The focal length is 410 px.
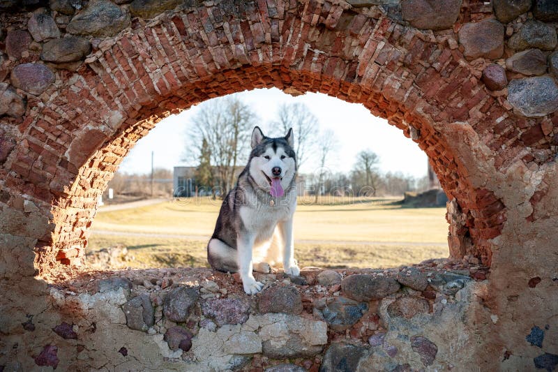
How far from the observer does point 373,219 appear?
704 inches

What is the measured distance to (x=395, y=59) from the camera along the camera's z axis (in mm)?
3695

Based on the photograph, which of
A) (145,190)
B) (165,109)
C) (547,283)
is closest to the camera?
(547,283)

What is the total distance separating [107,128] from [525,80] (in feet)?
12.4

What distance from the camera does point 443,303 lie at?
12.3ft

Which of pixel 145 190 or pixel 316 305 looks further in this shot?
pixel 145 190

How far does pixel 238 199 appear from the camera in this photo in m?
4.24

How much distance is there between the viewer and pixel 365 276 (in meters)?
3.86

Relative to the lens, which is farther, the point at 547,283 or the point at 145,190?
the point at 145,190

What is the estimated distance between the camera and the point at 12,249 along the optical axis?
3740 millimetres

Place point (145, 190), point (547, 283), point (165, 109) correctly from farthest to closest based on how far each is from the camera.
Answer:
point (145, 190)
point (165, 109)
point (547, 283)

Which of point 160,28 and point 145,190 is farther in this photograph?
point 145,190

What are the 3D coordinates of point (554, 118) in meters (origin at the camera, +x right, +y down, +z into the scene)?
(2.39, -0.59, 3.59)

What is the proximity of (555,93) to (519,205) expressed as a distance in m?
1.02

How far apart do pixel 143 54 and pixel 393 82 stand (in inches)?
90.1

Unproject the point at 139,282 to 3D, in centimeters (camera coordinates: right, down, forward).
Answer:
(-136, 94, 406)

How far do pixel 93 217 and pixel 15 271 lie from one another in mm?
1125

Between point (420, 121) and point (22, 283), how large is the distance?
3.92 meters

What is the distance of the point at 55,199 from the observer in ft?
12.8

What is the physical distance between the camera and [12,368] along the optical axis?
3.74 metres

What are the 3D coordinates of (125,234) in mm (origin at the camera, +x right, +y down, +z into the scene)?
(-4454, 1414, 12016)

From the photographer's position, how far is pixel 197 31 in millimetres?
3775

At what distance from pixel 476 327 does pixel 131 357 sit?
3094 mm
